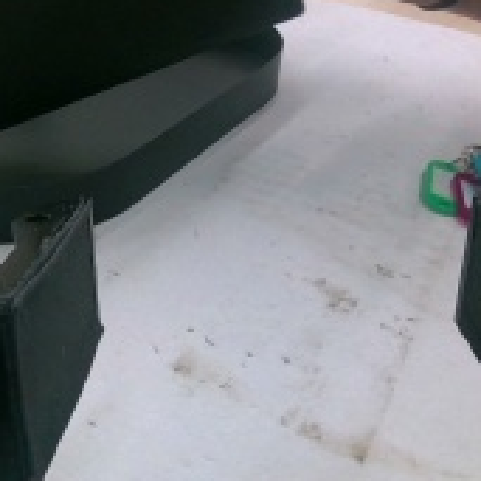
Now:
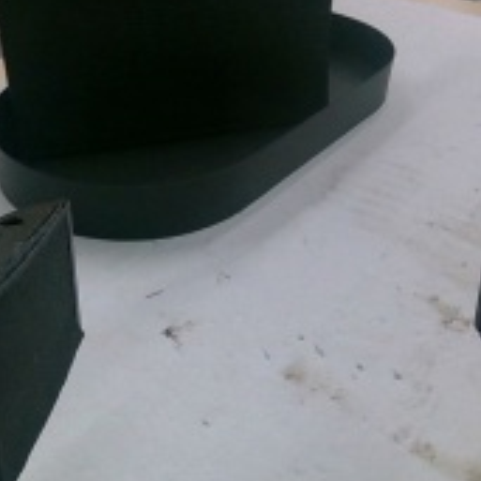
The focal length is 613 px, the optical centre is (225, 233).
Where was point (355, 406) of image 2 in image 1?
[244, 393]
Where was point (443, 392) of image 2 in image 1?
[329, 372]
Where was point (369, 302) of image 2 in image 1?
[259, 289]
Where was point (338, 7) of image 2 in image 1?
hidden
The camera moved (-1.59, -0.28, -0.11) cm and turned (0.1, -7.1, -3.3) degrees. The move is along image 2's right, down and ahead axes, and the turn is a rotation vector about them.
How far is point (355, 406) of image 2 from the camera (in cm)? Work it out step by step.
Match in image 1: (244, 393)
Lens distortion: small
Without the rotation = (244, 393) rotated by (-0.1, 7.1, 3.3) degrees = (311, 399)
Parallax in x = 311 - 355 = -44 px
Pixels from centre = 311 - 225 = 86 px
Depth = (focal length * move right - pixels from centre * move ahead) / parallax = (613 * (-1.59) - 86 * (-0.11)) / (-44) = (-974.67 - (-9.46)) / (-44) = -965.21 / (-44) = 21.9 cm
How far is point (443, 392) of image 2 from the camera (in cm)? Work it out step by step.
Match in image 1: (329, 372)
Lens distortion: small
Without the rotation = (329, 372) rotated by (-0.1, 7.1, 3.3) degrees = (401, 385)
Parallax in x = 401 - 443 = -42 px
Pixels from centre = 401 - 225 = 176 px
Depth = (focal length * move right - pixels from centre * move ahead) / parallax = (613 * (-1.59) - 176 * (-0.11)) / (-42) = (-974.67 - (-19.36)) / (-42) = -955.31 / (-42) = 22.7 cm
